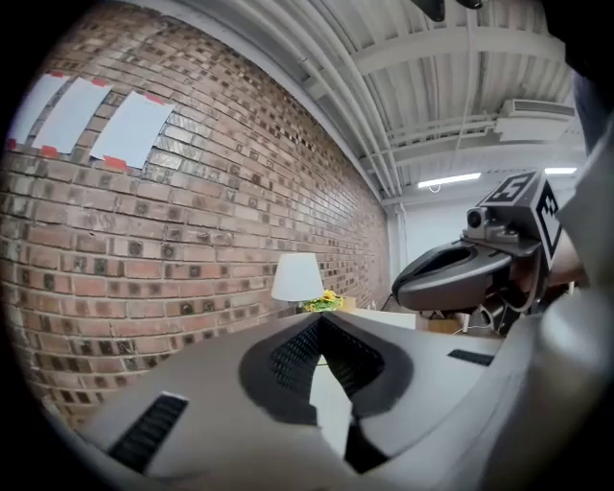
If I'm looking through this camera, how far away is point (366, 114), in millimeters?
It's 1361mm away.

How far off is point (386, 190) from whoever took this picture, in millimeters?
It's 2734mm away.

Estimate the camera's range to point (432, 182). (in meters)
I'd estimate 2.061m.

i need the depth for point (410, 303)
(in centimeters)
It's 10.1cm away.

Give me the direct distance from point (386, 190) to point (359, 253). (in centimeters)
About 184.7cm.

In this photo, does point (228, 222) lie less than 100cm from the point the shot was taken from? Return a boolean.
true

